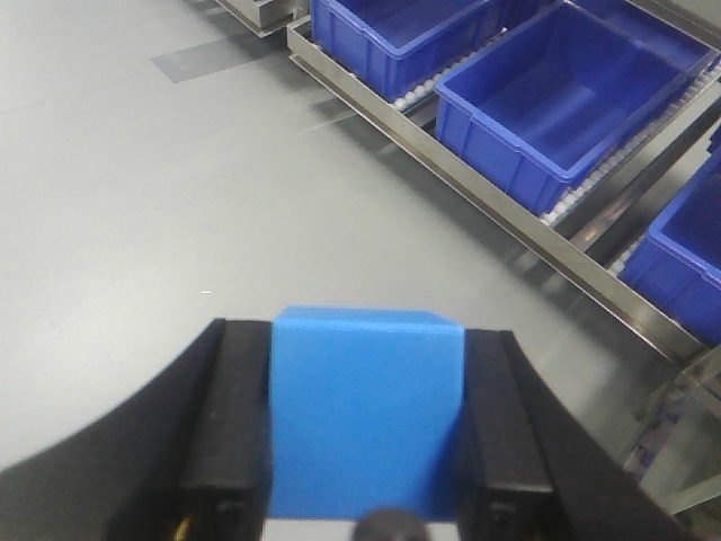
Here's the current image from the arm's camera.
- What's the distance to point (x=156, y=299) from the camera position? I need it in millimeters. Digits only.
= 1180
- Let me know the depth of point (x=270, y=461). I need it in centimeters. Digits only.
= 10.6
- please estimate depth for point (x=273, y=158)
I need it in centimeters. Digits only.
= 151.0
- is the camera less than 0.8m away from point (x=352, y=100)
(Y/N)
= N.
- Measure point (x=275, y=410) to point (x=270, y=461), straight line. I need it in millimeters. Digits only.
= 9
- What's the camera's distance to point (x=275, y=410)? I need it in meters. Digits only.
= 0.108
